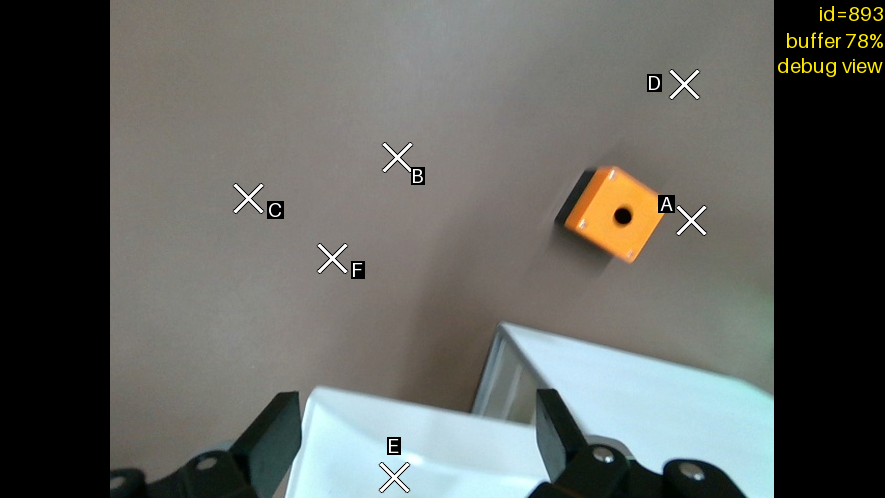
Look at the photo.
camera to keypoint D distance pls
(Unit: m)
~0.463 m.

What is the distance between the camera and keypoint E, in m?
~0.225 m.

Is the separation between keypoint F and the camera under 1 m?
Yep.

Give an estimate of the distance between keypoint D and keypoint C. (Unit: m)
~0.514 m.

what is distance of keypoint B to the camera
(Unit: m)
~0.448 m.

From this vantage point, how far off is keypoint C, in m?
~0.441 m.

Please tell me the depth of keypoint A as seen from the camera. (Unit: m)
~0.497 m.

